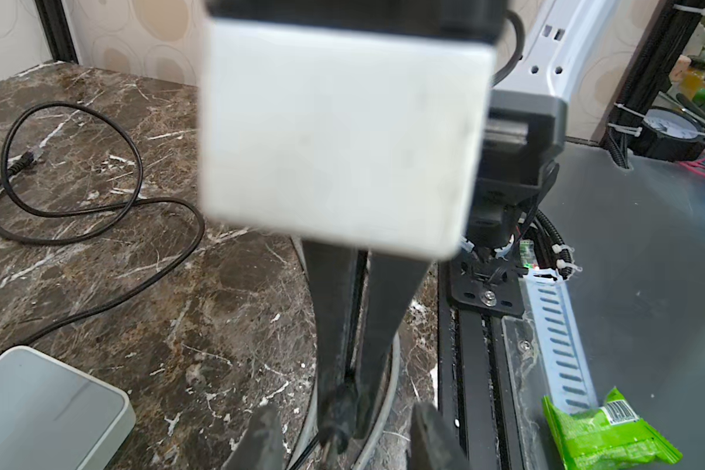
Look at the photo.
What distance lies between the plug seen at [337, 421] and the tips of the gripper (cm)? Leave out the unit. -> 1.3
